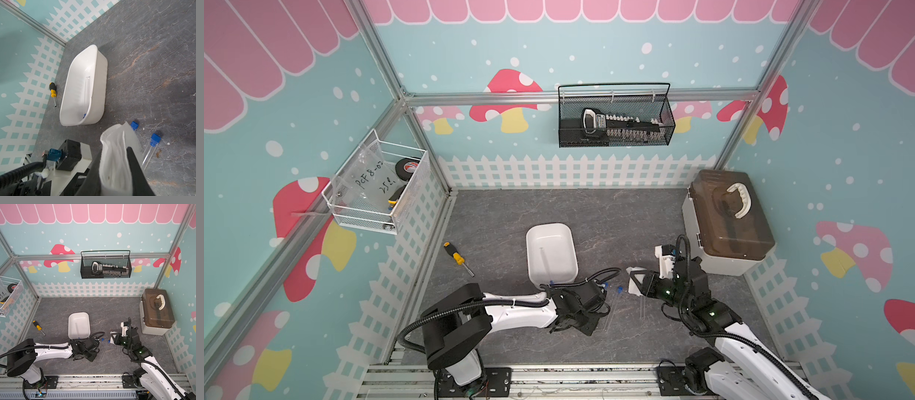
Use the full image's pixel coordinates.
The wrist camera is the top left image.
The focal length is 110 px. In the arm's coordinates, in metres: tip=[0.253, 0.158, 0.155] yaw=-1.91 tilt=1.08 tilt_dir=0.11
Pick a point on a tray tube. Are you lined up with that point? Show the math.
Tray tube: pixel (86, 91)
Spot straight below the gripper: (167, 155)
Offset right in the image ≈ -0.250 m
Offset up in the image ≈ 0.198 m
Image right, in the arm's axes = (cos(yaw), sin(yaw)) = (cos(-1.91), sin(-1.91)) = (-0.333, -0.943)
Image up, in the arm's axes = (-sin(yaw), cos(yaw)) = (0.943, -0.333)
Move = offset right × image right + offset up × image up = -0.250 × (-0.333, -0.943) + 0.198 × (0.943, -0.333) = (0.270, 0.170) m
Goal = tip + move = (0.253, 0.158) + (0.270, 0.170) = (0.523, 0.328) m
Distance to move = √(0.270² + 0.170²) = 0.319 m
Lined up (within 0.02 m)? 0.319 ≥ 0.02, so no
